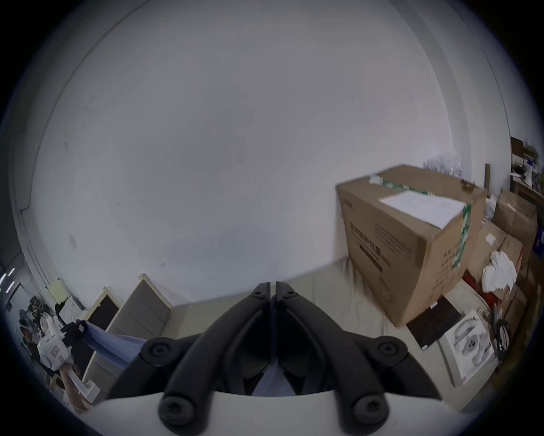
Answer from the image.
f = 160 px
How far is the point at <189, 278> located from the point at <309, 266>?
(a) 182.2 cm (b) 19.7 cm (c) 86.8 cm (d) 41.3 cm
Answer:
(c) 86.8 cm
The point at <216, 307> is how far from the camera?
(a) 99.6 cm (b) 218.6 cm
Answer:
(a) 99.6 cm
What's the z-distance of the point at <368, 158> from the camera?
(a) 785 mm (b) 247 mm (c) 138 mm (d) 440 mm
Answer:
(a) 785 mm
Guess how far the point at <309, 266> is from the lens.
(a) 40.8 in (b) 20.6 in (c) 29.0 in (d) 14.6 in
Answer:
(a) 40.8 in
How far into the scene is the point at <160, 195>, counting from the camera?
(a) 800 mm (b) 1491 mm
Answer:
(a) 800 mm
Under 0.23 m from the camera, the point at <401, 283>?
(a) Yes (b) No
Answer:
(b) No
